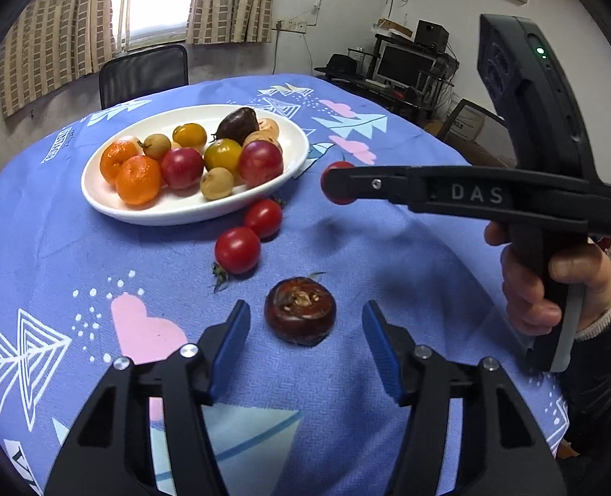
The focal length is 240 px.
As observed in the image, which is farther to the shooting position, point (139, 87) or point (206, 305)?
point (139, 87)

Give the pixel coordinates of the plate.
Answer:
(107, 204)

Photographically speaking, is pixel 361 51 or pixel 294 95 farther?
pixel 361 51

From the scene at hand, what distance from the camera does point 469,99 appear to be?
3.547 feet

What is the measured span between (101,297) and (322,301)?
6.07 inches

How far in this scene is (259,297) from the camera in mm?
152

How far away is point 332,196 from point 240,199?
0.06 metres

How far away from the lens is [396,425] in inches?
4.03

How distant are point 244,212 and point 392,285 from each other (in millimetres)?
130

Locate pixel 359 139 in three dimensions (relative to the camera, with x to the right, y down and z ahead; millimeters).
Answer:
(83, -166, 342)

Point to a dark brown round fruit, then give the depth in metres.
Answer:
(300, 310), 0.124 metres

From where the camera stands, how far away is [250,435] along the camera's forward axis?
0.307ft

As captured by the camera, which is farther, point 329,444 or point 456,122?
point 456,122

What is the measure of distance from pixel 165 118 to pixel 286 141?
7.23 inches

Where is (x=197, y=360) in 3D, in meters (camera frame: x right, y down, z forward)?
(-0.035, 0.037, 0.068)

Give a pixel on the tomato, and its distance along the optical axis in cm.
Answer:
(342,201), 14.1 cm

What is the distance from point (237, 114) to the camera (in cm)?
20.3

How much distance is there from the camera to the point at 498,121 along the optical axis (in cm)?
72.5

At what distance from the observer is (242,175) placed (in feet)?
0.61

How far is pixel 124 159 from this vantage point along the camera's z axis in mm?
168
